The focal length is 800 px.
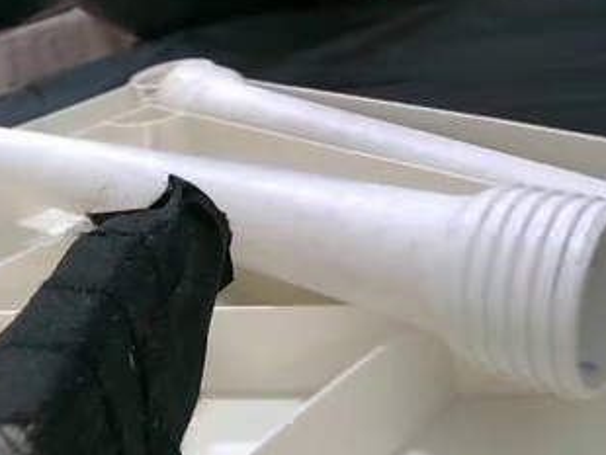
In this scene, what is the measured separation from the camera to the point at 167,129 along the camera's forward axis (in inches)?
17.37

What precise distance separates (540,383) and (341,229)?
67 mm

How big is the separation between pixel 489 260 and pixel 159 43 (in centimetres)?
60.5

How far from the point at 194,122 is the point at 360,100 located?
0.099m

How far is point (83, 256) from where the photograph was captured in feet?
0.275

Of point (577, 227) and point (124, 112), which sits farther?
point (124, 112)

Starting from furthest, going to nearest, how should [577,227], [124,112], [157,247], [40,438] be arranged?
[124,112]
[577,227]
[157,247]
[40,438]

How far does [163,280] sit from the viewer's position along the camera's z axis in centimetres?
8.7

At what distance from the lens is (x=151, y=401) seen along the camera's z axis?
8.3 cm

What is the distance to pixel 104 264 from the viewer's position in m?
0.082

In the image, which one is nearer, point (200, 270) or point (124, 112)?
point (200, 270)

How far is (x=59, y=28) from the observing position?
1.003 meters

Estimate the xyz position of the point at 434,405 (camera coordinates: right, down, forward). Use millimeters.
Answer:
(39, 52, 235)

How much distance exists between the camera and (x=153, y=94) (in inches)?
18.83

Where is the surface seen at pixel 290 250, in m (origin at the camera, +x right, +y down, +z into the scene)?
(-0.003, 0.007, 0.232)

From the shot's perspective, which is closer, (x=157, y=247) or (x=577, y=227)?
(x=157, y=247)

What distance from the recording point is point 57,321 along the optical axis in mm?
74

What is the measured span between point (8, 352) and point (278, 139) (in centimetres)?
31.2

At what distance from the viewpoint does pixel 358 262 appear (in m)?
0.214

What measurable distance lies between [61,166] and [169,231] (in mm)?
246

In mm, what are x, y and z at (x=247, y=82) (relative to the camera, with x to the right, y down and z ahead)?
(-30, -81, 448)

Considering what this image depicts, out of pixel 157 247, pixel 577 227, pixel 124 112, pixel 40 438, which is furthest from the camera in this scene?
pixel 124 112
